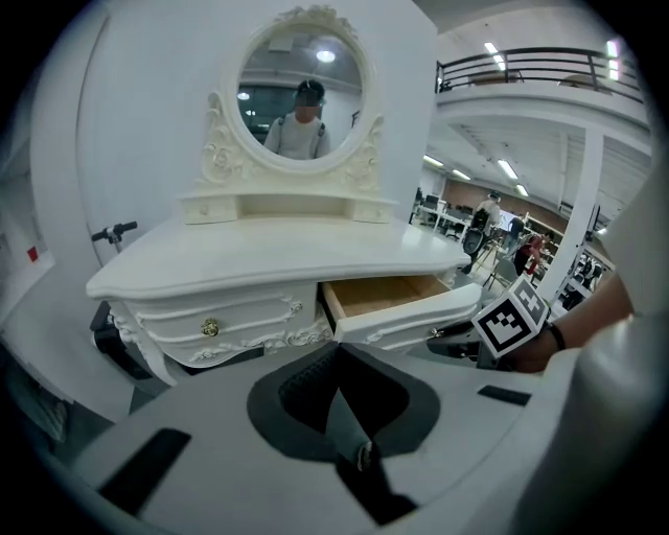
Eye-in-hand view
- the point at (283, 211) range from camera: 0.544 meters.
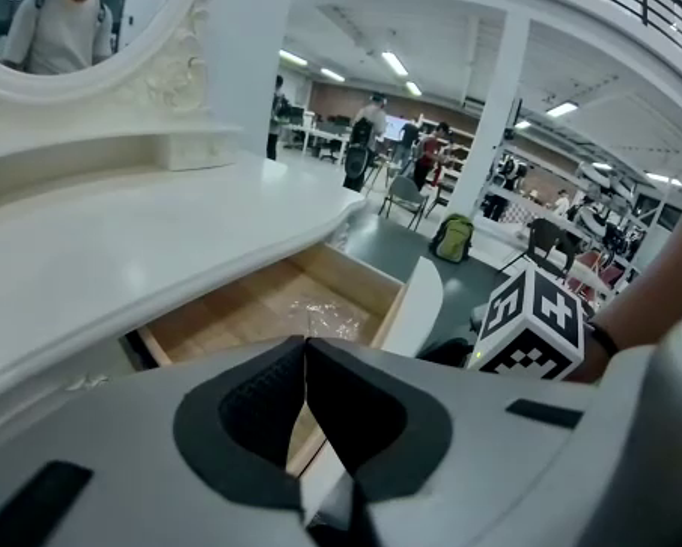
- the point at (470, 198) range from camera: 2.046 meters.
